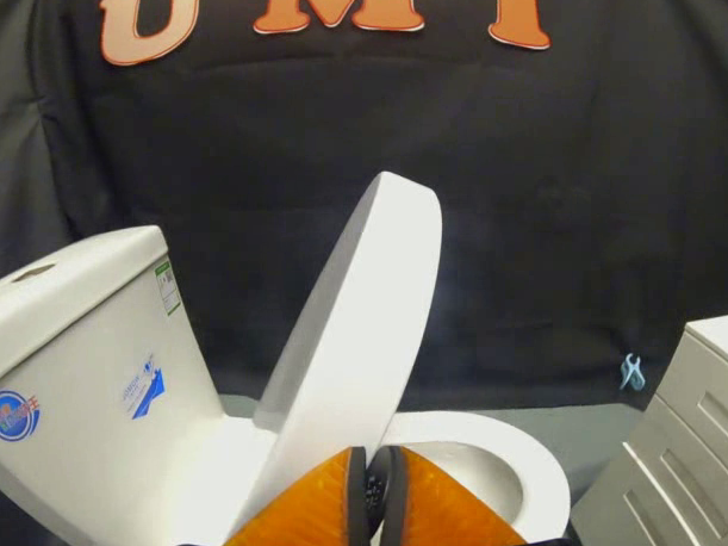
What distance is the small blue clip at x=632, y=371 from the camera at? about 1233 mm
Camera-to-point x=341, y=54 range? about 829 mm
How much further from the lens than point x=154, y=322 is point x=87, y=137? about 506 mm
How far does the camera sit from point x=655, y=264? about 1045 mm
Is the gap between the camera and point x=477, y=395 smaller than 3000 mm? yes
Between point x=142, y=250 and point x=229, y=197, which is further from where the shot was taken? point x=229, y=197
